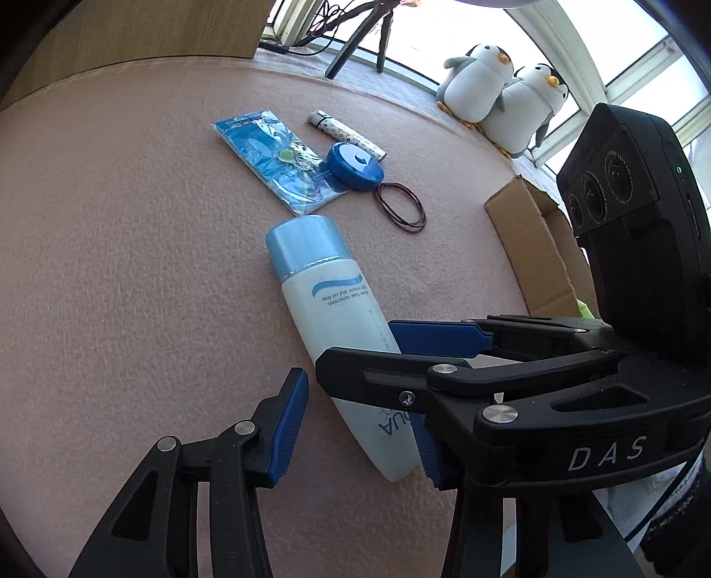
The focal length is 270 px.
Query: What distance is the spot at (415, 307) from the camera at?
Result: around 18.5 cm
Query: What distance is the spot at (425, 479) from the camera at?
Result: around 13.8 cm
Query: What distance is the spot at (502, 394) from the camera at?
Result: around 6.2 cm
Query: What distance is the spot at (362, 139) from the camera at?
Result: around 22.2 cm
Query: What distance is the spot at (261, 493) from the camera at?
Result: around 9.9 cm
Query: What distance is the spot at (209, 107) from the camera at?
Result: around 17.0 cm
